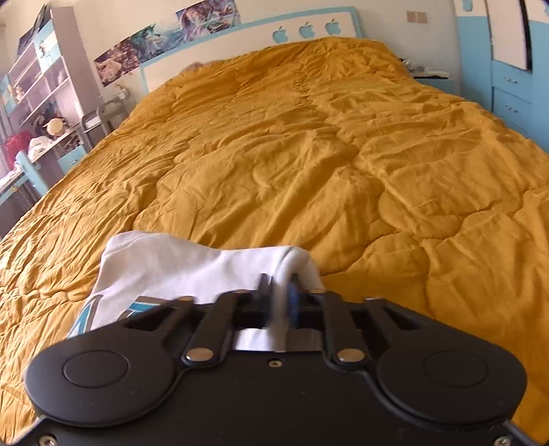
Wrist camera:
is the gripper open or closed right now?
it looks closed
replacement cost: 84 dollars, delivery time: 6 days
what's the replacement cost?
84 dollars
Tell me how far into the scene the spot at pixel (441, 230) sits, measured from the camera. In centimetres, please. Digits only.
19.4
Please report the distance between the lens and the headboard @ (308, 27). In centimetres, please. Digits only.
127.1
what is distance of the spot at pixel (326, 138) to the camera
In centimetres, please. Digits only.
40.4
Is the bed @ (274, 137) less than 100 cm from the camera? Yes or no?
Yes
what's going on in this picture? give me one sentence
a black gripper is holding a piece of white fabric over a bed with a mustard-yellow cover, with light blue and white furniture in the background.
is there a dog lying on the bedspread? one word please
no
